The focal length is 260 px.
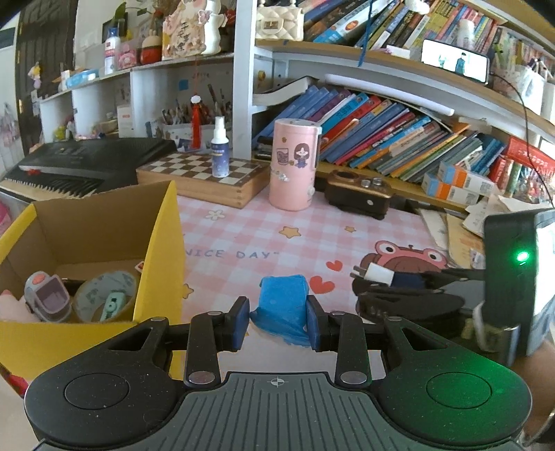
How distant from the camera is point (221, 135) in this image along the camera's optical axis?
43.9cm

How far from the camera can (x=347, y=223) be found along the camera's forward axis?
0.464 m

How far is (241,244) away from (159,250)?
0.628ft

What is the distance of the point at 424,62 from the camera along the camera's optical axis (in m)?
0.389

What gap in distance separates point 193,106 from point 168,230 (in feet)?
1.477

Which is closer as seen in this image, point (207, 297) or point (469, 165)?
point (207, 297)

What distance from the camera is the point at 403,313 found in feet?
0.470

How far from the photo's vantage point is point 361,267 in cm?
36.6

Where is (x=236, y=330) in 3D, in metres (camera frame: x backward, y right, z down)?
(-0.101, -0.017, 0.037)

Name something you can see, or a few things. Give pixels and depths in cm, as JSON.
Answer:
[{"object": "bench", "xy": [243, 236], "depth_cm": 40.9}, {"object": "yellow cardboard box", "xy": [163, 257], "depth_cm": 22.1}]

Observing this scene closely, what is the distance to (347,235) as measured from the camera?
43.2 cm

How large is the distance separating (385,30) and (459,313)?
1.937 ft

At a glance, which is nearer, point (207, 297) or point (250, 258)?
point (207, 297)

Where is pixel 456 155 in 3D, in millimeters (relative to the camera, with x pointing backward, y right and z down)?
(-498, 429, -204)

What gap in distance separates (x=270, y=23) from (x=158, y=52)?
0.359 meters

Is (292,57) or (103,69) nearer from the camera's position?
(292,57)

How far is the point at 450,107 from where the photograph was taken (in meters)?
0.510

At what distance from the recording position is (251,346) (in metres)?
0.251
